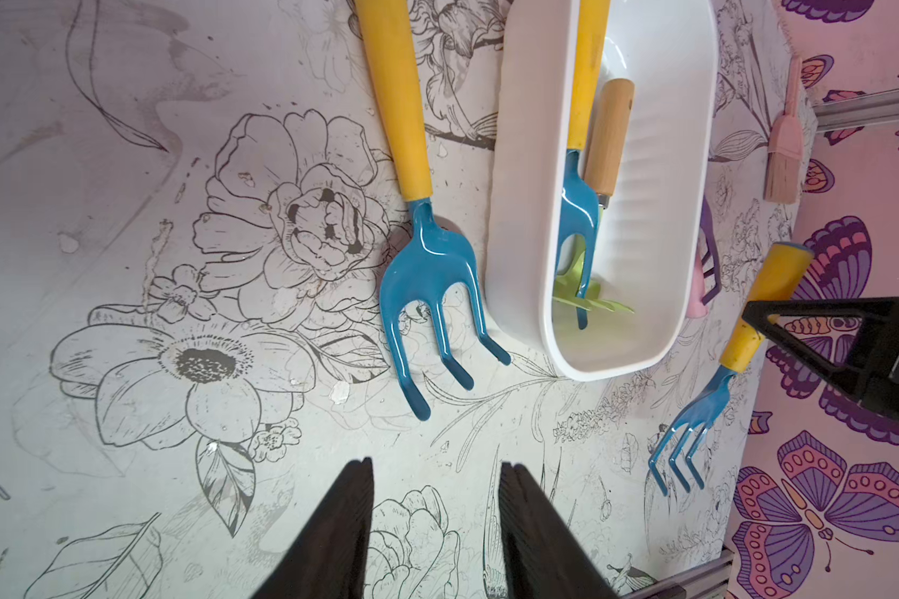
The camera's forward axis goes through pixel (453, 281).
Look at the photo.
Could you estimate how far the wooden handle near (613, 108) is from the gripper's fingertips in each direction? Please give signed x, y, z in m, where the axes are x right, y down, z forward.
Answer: (0.132, -0.171, 0.174)
